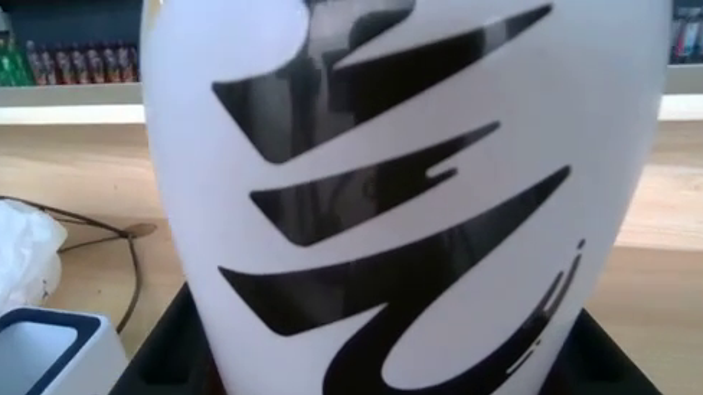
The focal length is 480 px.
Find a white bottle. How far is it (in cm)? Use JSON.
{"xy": [401, 141], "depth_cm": 5.1}
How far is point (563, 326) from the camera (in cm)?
7.2
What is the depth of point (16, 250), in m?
0.465
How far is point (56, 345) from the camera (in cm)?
31.2
